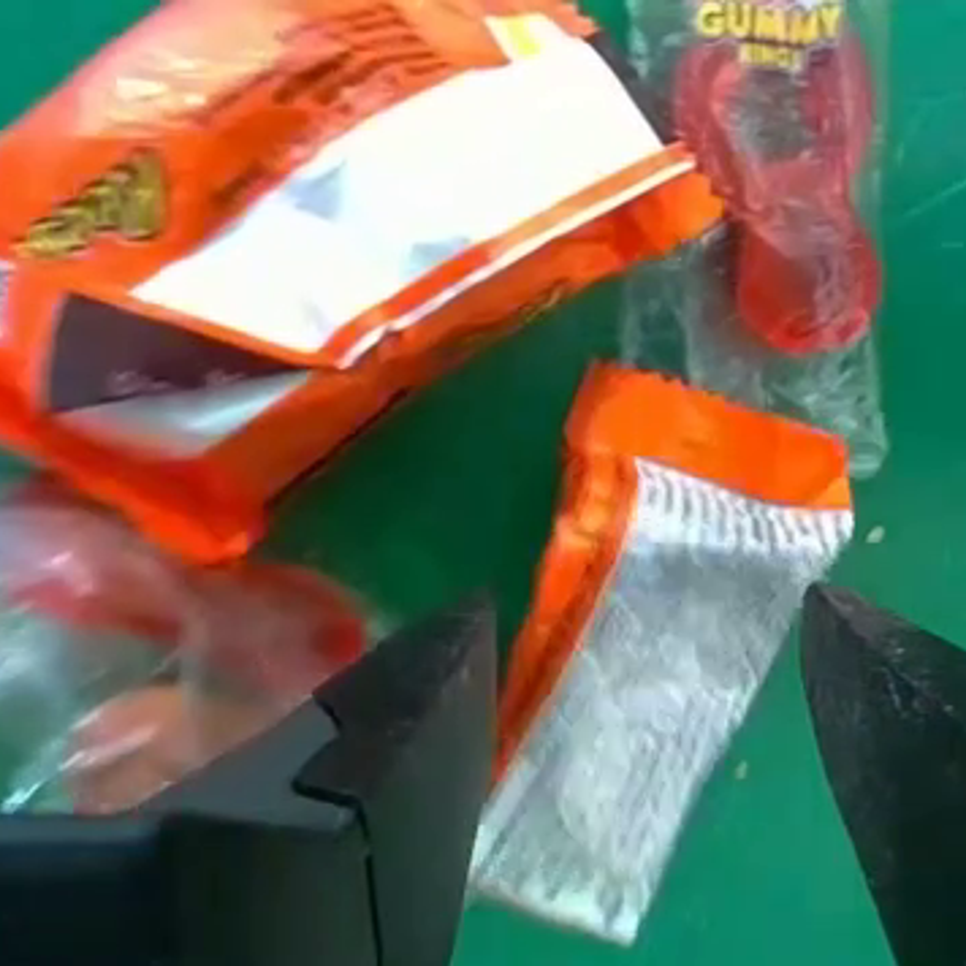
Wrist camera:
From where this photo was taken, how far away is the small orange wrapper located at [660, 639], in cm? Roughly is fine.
11 cm
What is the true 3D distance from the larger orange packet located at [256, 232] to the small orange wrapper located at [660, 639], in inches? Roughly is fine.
3 in
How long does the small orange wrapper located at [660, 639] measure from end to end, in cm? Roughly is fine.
7 cm
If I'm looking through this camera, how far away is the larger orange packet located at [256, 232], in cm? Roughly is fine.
9 cm
